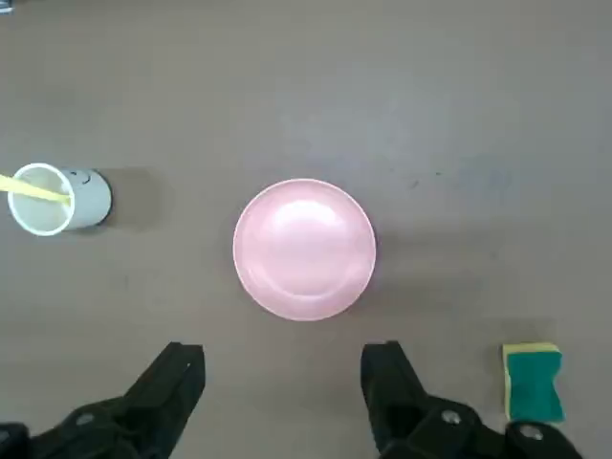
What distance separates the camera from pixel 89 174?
1.727 ft

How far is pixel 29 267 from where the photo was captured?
0.60 meters

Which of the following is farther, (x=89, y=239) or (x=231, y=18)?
(x=89, y=239)

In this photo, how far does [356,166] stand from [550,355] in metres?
0.36

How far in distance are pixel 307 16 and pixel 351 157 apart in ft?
0.64

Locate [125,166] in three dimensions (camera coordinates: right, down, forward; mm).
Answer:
(-275, -100, 552)

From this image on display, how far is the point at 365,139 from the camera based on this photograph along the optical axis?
504mm

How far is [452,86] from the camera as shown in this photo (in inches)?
18.93

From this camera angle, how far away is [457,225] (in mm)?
504

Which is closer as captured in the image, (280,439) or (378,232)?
(378,232)

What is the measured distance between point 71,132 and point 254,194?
298 mm

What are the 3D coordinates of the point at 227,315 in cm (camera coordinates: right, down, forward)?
(-12.5, 12.5, 56.4)

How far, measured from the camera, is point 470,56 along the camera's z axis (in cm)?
47.3

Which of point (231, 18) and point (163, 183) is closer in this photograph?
point (231, 18)

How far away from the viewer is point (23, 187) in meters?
0.46

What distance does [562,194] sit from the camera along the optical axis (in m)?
0.48

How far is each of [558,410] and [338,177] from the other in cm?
43.3

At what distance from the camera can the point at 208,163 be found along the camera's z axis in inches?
21.09

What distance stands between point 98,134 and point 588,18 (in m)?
0.68

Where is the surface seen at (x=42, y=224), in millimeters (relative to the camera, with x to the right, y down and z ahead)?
(-364, -13, 501)

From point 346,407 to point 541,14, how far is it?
0.59 meters
